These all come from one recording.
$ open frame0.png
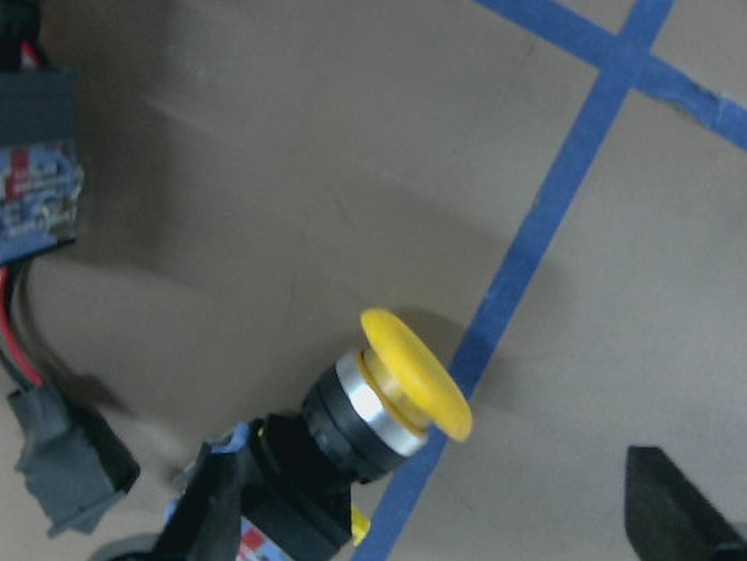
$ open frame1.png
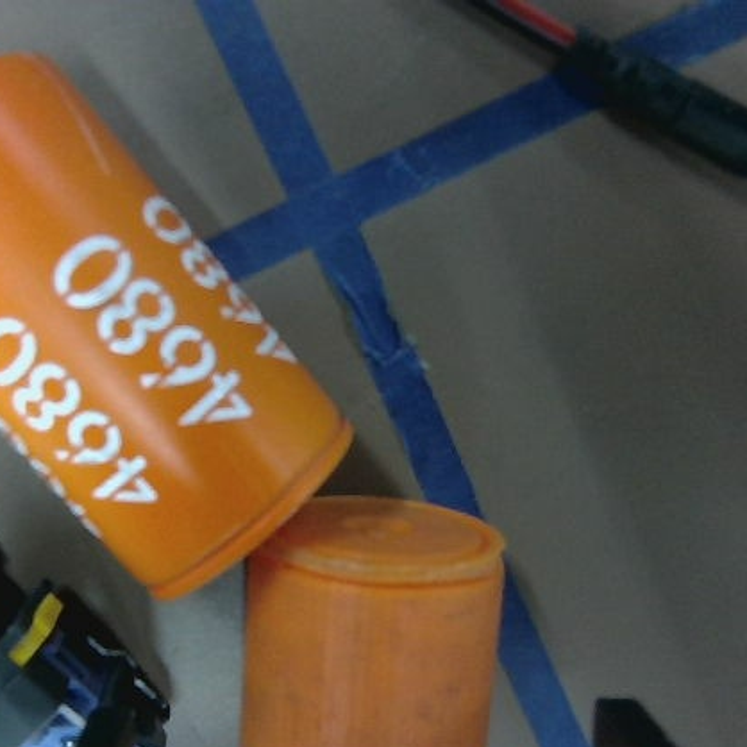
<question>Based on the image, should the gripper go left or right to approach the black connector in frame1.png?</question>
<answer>right</answer>
